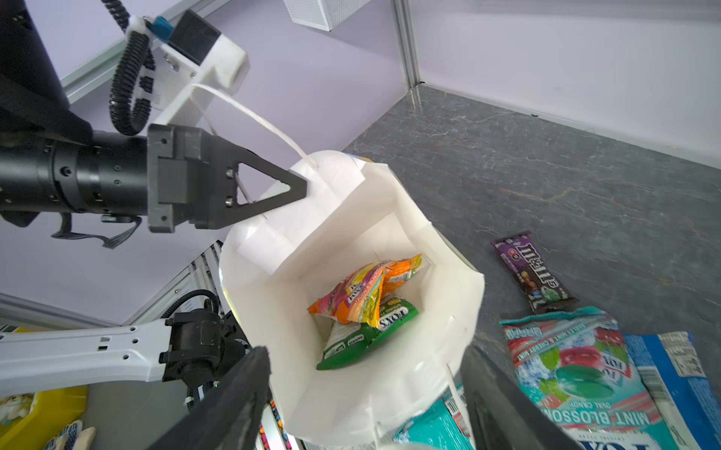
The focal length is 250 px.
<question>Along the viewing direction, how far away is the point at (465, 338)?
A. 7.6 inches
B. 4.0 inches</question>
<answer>A. 7.6 inches</answer>
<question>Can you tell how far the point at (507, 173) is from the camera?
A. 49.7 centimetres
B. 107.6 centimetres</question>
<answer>A. 49.7 centimetres</answer>
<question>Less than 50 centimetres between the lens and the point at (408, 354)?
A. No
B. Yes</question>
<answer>B. Yes</answer>
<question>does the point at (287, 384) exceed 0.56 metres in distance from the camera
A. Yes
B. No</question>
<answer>B. No</answer>
